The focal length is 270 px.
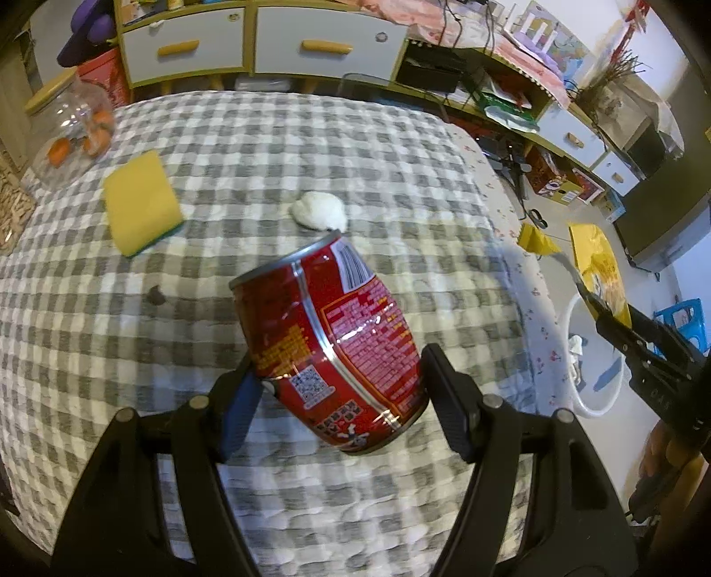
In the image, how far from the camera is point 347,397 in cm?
8.1

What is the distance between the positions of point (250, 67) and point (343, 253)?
721mm

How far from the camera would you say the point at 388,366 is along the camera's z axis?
88 millimetres

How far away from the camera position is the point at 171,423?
58mm

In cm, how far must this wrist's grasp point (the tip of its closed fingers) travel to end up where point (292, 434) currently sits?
7.4

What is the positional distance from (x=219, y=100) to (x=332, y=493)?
16.29 inches

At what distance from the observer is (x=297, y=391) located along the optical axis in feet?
0.270

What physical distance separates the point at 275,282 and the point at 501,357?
0.204 meters

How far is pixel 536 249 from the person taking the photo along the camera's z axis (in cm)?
16.7

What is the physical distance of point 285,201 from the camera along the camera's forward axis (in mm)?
222

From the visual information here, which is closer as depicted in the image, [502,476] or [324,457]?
[502,476]

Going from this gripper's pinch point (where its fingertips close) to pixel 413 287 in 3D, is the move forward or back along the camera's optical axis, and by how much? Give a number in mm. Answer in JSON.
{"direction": "forward", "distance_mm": 80}

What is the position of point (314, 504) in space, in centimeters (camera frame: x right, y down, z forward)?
(-1.9, 14.5, 13.0)

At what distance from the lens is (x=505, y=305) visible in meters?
0.222

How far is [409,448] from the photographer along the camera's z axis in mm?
157

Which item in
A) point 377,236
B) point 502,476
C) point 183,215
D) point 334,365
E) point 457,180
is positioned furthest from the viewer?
point 457,180

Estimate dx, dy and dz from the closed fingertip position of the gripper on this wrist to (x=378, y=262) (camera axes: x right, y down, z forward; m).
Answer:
(0.027, -0.048, 0.084)

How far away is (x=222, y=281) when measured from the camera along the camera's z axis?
0.184 m

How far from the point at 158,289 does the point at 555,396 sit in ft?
1.206

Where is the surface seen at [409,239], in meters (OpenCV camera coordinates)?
(0.056, -0.034, 0.230)

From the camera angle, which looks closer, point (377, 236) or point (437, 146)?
point (377, 236)

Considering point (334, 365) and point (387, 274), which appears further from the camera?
point (387, 274)

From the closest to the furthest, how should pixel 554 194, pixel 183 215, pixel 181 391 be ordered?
pixel 181 391 < pixel 183 215 < pixel 554 194

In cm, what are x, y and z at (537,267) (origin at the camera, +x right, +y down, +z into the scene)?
(22.5, -1.3, 26.2)

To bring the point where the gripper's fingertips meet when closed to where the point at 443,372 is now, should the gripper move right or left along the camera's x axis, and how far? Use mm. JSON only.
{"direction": "right", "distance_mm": 34}

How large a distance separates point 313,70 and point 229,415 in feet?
2.424

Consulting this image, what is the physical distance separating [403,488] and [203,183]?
0.292 meters
